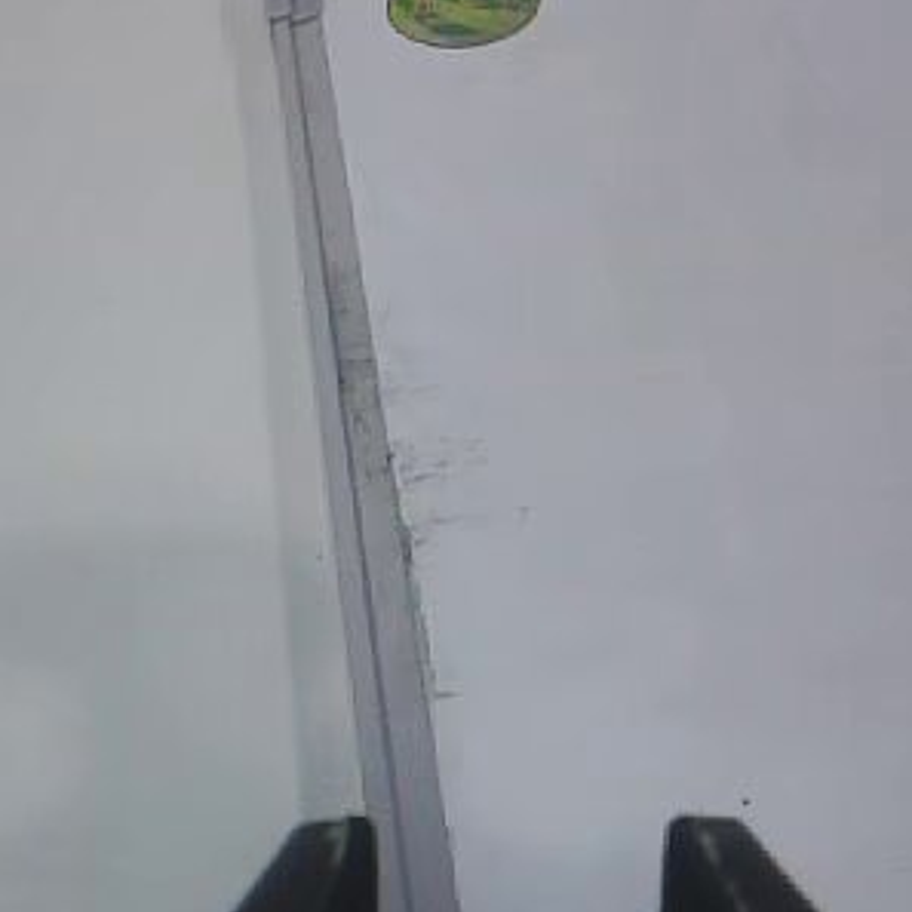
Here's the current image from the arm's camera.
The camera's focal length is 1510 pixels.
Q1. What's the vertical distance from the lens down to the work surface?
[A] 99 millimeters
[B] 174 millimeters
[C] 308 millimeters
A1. C

